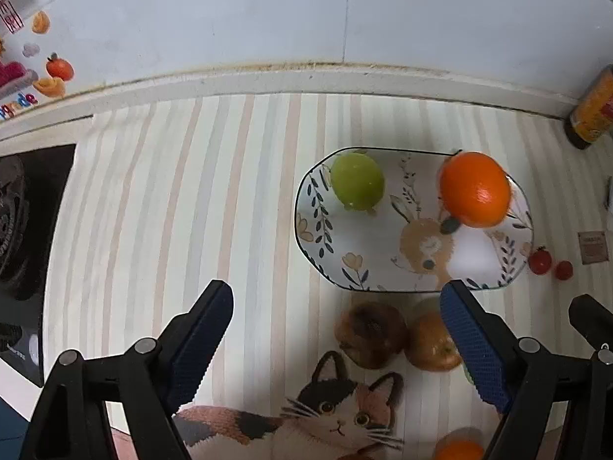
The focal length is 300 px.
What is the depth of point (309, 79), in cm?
37.2
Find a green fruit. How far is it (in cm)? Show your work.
Pixel: (358, 180)
Endpoints: (357, 151), (357, 210)
Span in pixels = 210 - 151 = 59 px
Real span ≈ 5.9 cm
Depth = focal length · real span / span in pixels = 300 · 5.9 / 59 = 30.0 cm
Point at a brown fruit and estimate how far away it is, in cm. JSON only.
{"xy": [371, 334], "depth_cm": 23.3}
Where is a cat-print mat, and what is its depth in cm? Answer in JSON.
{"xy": [313, 422], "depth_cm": 24.6}
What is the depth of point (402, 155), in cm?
33.3
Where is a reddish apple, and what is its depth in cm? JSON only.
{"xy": [432, 342], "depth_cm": 23.0}
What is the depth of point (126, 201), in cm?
32.7
